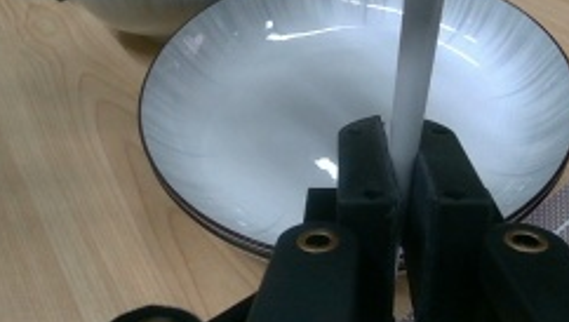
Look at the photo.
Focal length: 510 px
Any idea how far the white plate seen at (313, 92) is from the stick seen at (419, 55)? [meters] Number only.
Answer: 0.174
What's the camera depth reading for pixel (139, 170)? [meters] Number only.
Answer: 0.241
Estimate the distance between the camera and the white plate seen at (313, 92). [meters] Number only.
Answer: 0.249
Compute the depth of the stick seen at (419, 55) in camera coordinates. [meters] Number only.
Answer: 0.076
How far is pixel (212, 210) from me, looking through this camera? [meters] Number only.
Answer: 0.188
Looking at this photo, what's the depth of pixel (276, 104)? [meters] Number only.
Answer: 0.246
